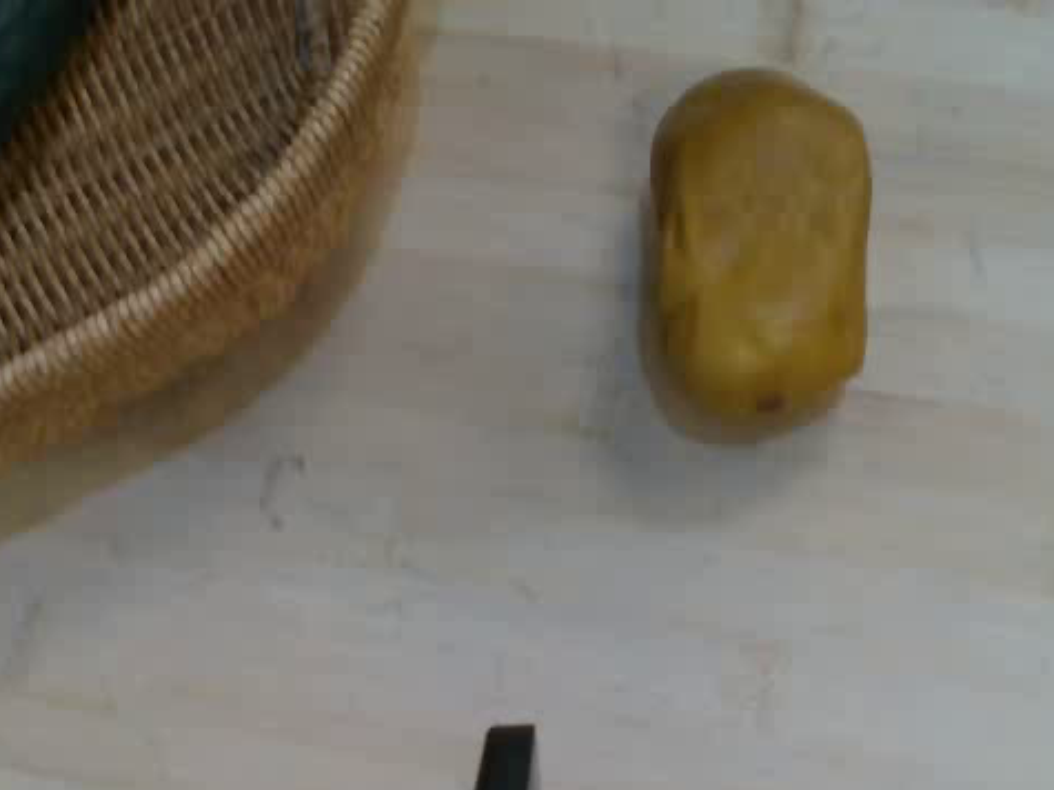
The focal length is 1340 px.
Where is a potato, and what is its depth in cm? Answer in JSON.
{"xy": [755, 247], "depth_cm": 33.0}
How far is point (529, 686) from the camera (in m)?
0.359
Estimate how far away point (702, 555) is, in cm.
36.3
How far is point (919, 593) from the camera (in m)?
0.352
